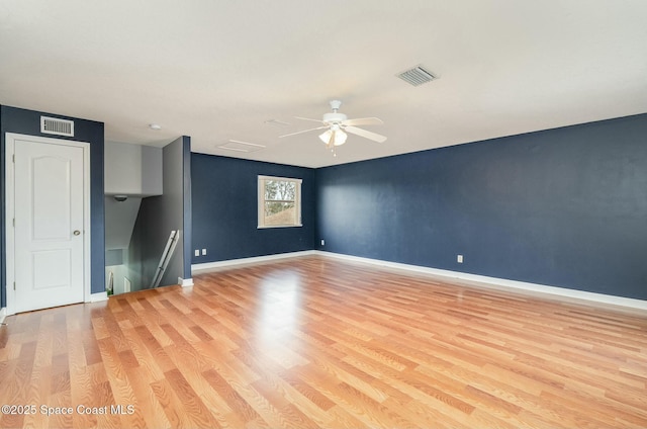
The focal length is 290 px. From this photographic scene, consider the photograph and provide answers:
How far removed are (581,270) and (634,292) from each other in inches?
22.1

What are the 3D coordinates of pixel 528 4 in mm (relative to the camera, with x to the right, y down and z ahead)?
(1256, -1288, 1782)

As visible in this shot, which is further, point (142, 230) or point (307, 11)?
point (142, 230)

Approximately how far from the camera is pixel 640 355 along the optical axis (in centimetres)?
252

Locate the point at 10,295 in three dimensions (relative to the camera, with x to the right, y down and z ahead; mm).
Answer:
(-3723, 968, 3455)

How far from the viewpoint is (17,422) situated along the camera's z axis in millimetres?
1680

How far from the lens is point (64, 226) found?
12.5 feet

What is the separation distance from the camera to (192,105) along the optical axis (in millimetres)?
3461

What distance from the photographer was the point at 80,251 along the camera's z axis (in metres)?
3.91

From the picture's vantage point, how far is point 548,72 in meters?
2.64

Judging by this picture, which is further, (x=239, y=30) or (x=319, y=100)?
(x=319, y=100)

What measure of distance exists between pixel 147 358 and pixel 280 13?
2.81m

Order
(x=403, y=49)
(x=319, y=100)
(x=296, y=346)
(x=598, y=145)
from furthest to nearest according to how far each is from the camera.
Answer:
(x=598, y=145) > (x=319, y=100) > (x=296, y=346) > (x=403, y=49)

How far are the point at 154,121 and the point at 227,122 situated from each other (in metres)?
1.01

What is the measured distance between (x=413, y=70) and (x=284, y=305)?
122 inches

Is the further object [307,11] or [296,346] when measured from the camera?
[296,346]

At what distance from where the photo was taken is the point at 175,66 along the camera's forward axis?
251cm

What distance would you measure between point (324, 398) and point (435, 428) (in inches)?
27.1

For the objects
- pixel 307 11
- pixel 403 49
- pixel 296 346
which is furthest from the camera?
pixel 296 346

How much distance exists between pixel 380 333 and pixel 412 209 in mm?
3681

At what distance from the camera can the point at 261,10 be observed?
1829mm

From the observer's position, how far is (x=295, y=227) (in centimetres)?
794

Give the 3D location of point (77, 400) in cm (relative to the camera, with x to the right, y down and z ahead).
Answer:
(-160, 120, 188)
